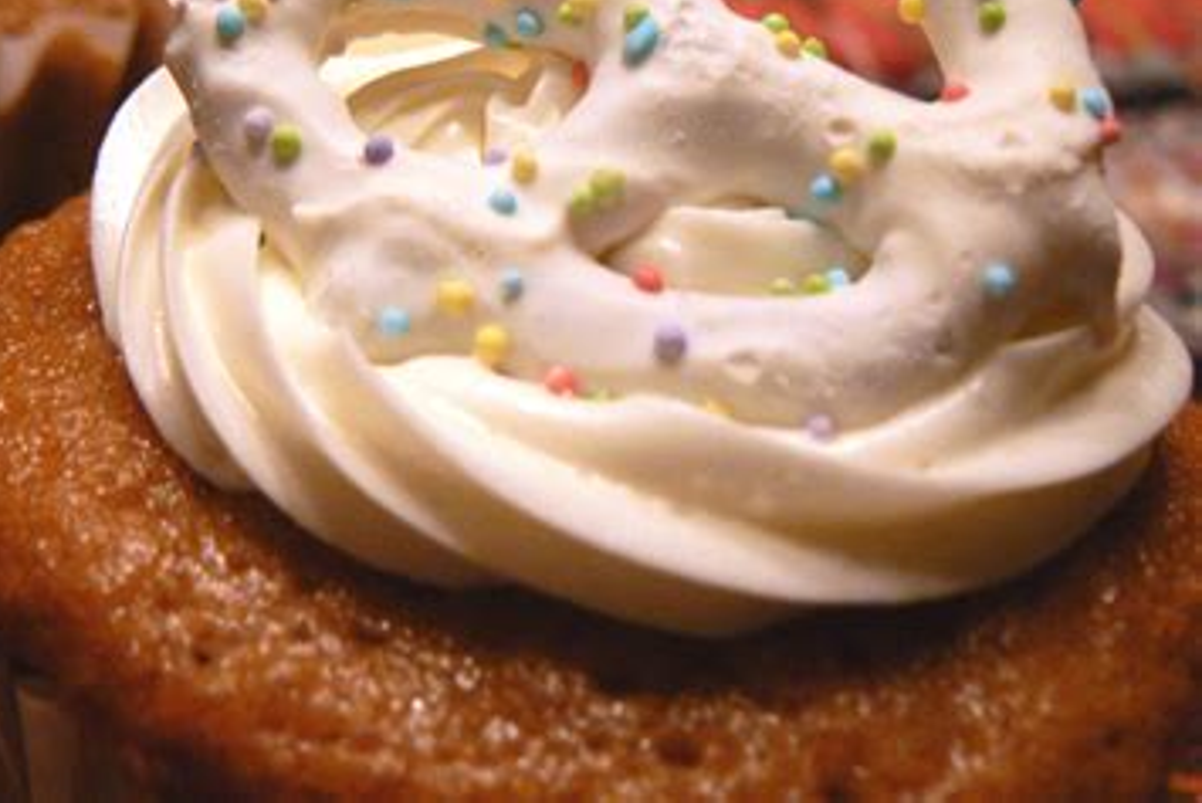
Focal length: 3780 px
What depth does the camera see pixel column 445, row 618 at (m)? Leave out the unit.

0.179

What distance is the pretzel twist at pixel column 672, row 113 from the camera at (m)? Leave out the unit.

0.188

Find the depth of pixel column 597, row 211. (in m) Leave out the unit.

0.186

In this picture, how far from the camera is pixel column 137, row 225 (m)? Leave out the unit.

0.195

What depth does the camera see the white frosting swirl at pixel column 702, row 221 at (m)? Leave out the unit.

0.187

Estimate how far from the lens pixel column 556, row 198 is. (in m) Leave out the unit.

0.186

